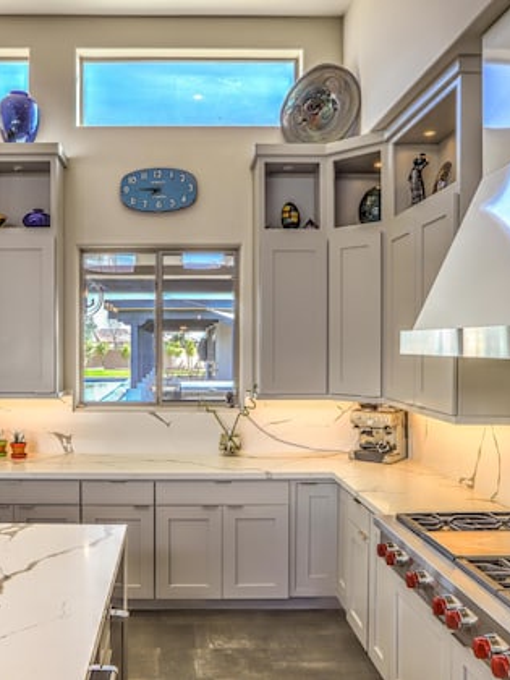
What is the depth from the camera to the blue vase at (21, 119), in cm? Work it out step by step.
Edge pixels: (18, 90), (18, 142)
True size across the view ≈ 34.5 cm
Size in pixels = 142 - 90 = 52 px
Focal length ≈ 580 px
Distance from the camera = focal length · true size / size in pixels = 580 · 34.5 / 52 = 384.8 cm
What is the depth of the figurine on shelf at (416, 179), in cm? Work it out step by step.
Edge pixels: (419, 153), (415, 204)
True size across the view ≈ 27.8 cm
Size in pixels = √((419 - 415)² + (204 - 153)²) = 51 px
Distance from the camera = focal length · true size / size in pixels = 580 · 27.8 / 51 = 316.2 cm
